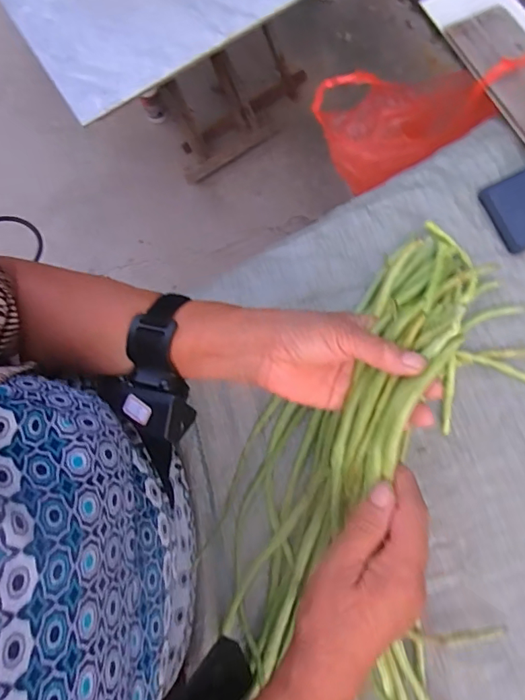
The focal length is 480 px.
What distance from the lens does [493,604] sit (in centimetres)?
44.8

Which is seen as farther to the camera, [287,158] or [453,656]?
[287,158]

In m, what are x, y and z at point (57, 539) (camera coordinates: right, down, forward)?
(-0.096, 0.085, 0.244)

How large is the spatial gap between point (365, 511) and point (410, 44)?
60.69 inches

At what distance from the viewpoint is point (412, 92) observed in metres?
0.705

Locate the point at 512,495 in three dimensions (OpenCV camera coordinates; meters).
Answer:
(0.228, 0.126, 0.460)

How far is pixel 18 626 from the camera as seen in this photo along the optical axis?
222 millimetres

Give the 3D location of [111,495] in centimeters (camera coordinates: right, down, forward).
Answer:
(-8.2, 7.5, 28.0)

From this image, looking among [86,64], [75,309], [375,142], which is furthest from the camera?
[86,64]

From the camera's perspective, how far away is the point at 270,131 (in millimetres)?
1289

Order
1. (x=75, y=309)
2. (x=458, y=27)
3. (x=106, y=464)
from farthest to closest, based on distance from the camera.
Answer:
1. (x=458, y=27)
2. (x=75, y=309)
3. (x=106, y=464)

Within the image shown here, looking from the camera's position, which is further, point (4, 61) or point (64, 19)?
point (4, 61)

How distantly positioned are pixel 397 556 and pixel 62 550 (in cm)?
20.2

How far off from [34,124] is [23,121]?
0.150ft

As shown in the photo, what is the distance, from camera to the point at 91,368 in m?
0.377

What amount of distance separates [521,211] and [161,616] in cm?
47.0

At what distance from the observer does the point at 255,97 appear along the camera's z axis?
132.7 centimetres

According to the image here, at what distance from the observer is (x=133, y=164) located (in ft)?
4.391

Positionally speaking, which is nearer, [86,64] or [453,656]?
[453,656]

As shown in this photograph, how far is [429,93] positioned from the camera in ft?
2.256

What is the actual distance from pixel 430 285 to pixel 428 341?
15.3cm

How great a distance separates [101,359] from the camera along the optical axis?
14.62 inches

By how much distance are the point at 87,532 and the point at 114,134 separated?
1438 millimetres
